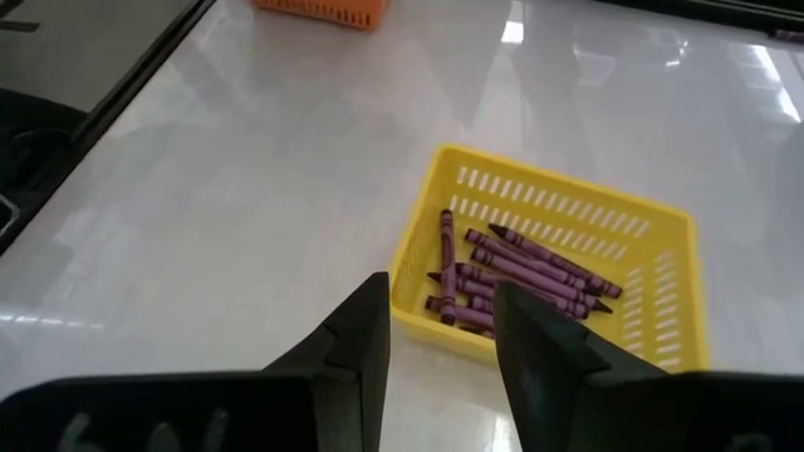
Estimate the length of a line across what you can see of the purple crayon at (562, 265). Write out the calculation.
Physical span ≈ 9.0 cm
Opposite edges: (488, 226), (619, 295)
Span in pixels = sqrt((619 - 488)^2 + (295 - 226)^2) = 148 px
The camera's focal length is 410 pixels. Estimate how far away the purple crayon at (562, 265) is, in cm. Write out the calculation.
Depth = focal length * physical span / span in pixels = 410 * 9.0 / 148 = 24.9 cm
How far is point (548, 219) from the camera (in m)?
0.26
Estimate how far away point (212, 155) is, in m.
0.30
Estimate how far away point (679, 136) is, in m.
0.35
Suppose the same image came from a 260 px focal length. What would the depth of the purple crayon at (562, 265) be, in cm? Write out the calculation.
Depth = focal length * physical span / span in pixels = 260 * 9.0 / 148 = 15.8 cm
